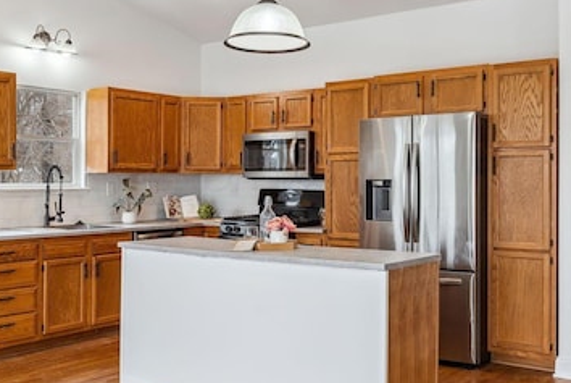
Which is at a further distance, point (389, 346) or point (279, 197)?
point (279, 197)

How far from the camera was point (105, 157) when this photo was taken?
6221mm

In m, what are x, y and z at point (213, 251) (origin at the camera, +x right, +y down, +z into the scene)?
(-0.40, 0.33, 4.00)

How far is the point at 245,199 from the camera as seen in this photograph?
7250 millimetres

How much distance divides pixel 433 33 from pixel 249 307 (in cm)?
332

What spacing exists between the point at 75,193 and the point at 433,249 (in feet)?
10.5

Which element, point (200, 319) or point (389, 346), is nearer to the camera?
point (389, 346)

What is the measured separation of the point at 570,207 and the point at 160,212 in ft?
12.8

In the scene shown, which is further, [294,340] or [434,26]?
[434,26]

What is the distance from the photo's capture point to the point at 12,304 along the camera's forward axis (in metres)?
5.15

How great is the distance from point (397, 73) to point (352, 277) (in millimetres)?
2856

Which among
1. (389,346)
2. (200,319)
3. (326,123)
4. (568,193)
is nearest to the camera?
(389,346)

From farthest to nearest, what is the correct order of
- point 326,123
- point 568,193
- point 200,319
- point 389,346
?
point 326,123 → point 568,193 → point 200,319 → point 389,346

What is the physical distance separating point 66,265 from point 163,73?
2.45m

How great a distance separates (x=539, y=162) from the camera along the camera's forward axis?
16.3 feet

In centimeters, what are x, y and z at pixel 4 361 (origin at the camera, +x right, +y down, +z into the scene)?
(-205, 123, 513)

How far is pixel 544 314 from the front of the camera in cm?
494

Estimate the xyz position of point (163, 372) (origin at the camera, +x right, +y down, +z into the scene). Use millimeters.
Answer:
(-723, 1069, 4226)

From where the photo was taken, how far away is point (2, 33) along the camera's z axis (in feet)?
18.6

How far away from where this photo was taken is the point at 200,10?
6.73 meters

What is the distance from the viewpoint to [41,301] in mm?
5348

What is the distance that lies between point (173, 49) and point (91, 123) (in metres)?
1.38

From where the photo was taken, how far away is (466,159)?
4990mm
